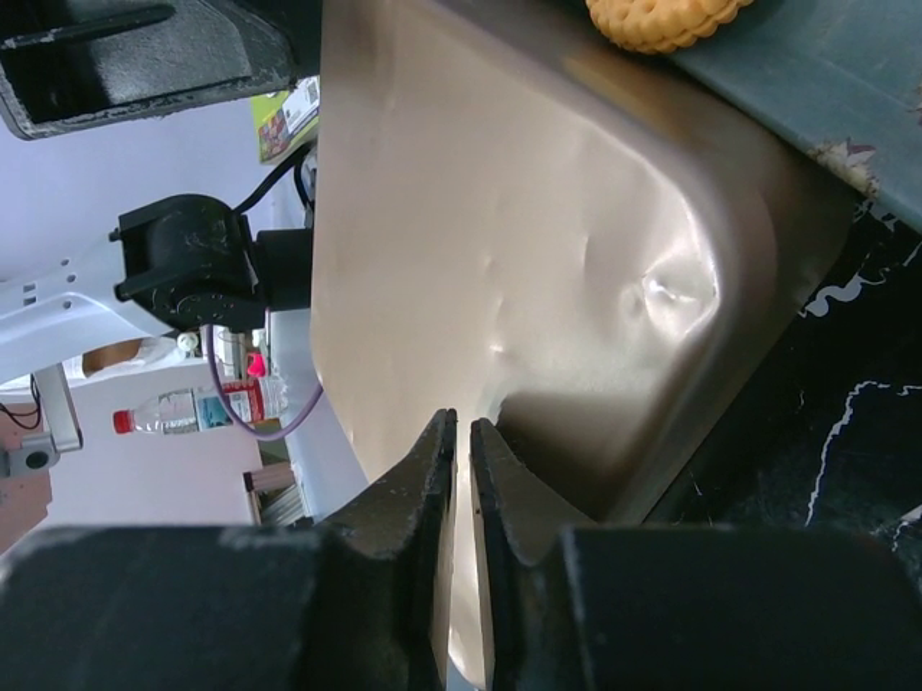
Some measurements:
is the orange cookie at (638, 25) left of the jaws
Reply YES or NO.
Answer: NO.
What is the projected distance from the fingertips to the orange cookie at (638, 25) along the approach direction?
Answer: 5.3 cm.
